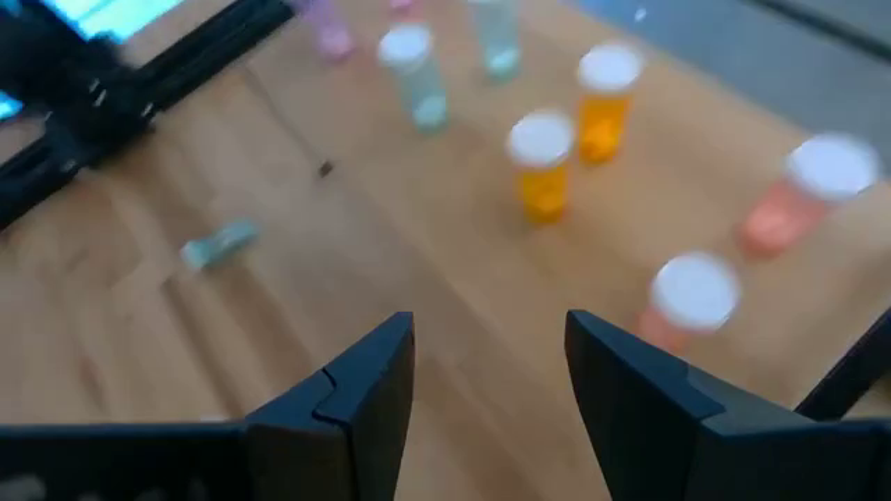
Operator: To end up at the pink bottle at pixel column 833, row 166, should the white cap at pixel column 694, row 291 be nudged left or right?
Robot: right
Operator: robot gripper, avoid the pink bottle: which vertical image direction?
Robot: down
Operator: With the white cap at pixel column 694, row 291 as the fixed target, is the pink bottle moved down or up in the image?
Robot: down
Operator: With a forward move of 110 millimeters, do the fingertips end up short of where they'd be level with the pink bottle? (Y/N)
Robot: N
